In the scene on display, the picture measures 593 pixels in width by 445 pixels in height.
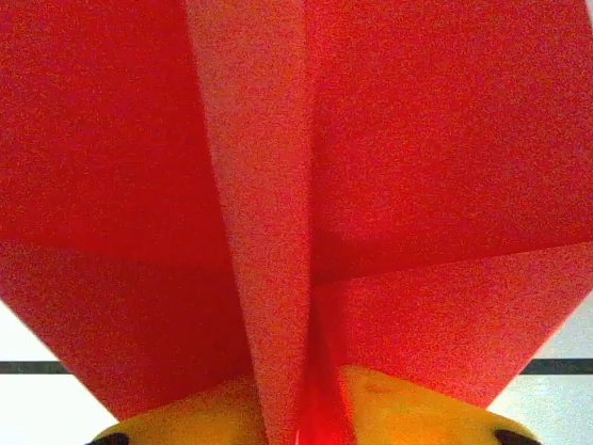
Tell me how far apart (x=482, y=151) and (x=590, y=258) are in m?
0.030

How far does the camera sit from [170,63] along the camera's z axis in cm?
7.5

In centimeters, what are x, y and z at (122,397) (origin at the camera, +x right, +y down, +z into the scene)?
(-3.6, 3.6, 8.5)

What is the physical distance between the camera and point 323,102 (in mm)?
75

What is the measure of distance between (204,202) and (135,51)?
2.9cm

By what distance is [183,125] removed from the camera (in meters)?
0.078

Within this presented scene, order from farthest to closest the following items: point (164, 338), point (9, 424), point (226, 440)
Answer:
point (9, 424) → point (164, 338) → point (226, 440)

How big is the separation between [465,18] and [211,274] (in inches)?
2.53

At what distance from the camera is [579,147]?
75 millimetres

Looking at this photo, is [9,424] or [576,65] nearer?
[576,65]

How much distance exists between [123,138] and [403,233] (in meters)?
0.056

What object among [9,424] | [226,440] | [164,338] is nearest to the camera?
[226,440]

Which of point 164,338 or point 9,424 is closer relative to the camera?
point 164,338

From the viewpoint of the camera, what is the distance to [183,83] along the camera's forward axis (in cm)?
7.6

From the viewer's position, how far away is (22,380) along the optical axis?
0.360ft

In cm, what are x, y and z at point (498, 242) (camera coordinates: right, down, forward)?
(3.9, 0.4, 8.0)

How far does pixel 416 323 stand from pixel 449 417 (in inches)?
0.76

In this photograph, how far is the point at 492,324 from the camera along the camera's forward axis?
8.1 centimetres

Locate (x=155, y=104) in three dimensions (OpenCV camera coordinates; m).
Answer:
(-0.026, -0.022, 0.077)

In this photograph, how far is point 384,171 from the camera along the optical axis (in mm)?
80

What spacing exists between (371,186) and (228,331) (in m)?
0.039

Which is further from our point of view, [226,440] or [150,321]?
[150,321]

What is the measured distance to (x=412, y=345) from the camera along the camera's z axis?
82 millimetres
